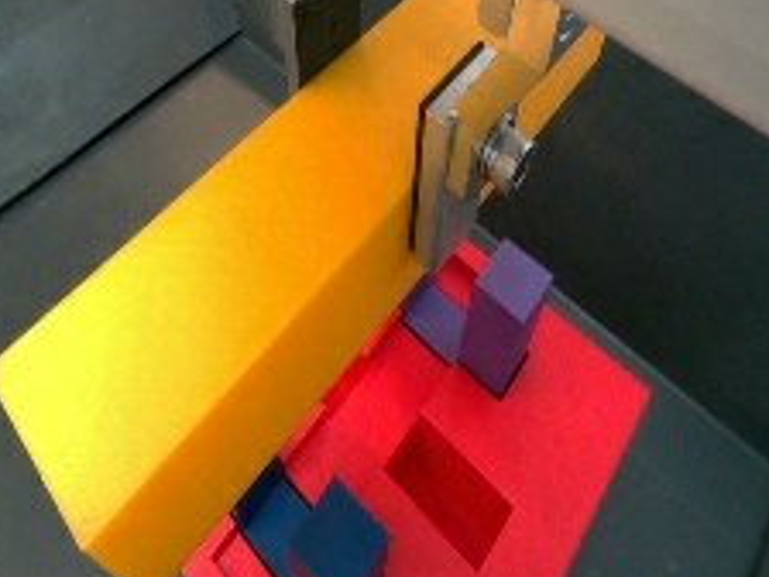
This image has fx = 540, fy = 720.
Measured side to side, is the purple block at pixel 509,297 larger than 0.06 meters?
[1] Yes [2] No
[2] No
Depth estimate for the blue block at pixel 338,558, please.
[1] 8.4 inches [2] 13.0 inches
[1] 8.4 inches
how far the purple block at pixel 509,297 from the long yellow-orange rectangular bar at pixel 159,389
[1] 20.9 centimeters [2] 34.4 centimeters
[1] 20.9 centimeters
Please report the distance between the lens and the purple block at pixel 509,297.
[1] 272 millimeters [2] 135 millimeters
[1] 272 millimeters
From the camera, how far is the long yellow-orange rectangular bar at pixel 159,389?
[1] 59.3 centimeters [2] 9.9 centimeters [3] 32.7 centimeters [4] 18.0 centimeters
[2] 9.9 centimeters
